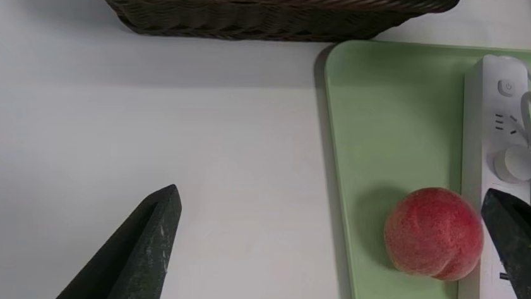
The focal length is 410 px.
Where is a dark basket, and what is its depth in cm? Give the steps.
Pixel: (359, 20)
Edge pixels: (115, 11), (442, 11)
Apparent size = 442 - 115 = 327 px
True size ~ 24.5 cm
Depth = focal length * true size / apparent size = 410 * 24.5 / 327 = 30.7 cm
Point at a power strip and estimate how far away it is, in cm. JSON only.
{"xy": [497, 85], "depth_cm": 37.2}
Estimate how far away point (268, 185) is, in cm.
33.6
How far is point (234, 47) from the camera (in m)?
0.361
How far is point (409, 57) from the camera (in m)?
0.396
